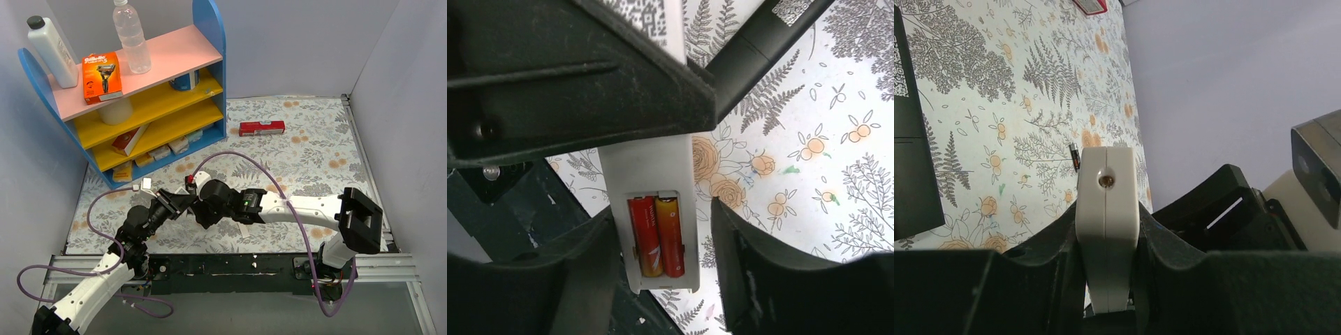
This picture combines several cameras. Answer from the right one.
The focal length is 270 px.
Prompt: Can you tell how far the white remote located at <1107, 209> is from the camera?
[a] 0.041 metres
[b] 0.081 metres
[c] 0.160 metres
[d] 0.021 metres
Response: [b] 0.081 metres

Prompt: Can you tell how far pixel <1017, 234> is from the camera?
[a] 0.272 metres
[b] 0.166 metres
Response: [a] 0.272 metres

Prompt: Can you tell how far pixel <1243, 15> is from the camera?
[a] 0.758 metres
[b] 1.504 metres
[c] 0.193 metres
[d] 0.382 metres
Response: [a] 0.758 metres

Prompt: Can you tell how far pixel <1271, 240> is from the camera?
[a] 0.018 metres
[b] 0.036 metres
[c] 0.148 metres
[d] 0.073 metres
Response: [c] 0.148 metres

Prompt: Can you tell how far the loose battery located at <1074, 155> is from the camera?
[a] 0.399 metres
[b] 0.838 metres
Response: [a] 0.399 metres

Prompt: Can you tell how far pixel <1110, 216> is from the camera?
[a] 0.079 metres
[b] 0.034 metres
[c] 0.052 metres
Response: [a] 0.079 metres

